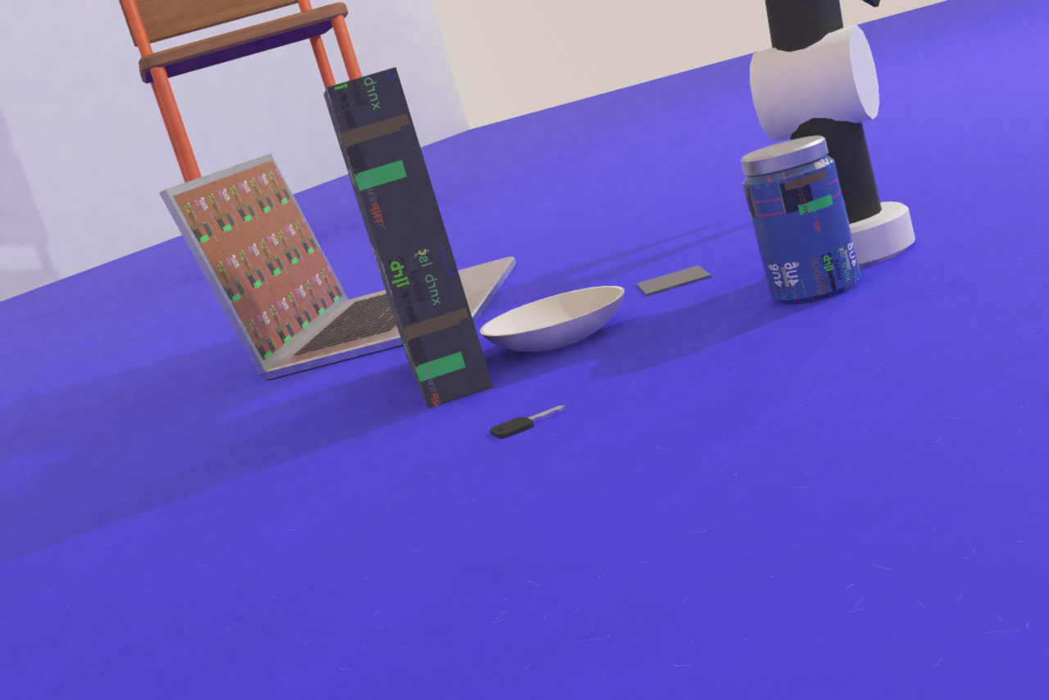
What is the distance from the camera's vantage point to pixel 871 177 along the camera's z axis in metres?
1.09

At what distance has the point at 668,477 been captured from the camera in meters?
0.72

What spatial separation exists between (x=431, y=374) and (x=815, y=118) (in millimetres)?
383

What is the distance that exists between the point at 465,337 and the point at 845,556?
1.688ft

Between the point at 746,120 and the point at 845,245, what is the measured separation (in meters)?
1.68

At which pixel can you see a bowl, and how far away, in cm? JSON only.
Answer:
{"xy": [552, 315], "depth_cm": 118.5}

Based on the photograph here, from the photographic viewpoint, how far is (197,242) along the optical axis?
132.6 cm

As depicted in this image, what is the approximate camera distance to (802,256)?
3.266ft

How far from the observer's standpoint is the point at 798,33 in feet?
3.49

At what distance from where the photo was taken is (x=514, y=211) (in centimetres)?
222.2

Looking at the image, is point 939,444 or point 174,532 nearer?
point 939,444

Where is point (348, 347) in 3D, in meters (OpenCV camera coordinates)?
(-0.182, -0.002, 1.333)

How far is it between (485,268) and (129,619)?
2.969 ft

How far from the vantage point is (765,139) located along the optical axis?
7.183ft

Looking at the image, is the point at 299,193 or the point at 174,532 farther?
the point at 299,193

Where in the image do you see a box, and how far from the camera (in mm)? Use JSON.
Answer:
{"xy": [407, 235], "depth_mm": 1007}

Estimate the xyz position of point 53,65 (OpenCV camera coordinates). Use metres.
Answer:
(-1.510, -0.911, 4.124)

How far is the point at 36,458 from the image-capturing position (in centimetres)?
130.3
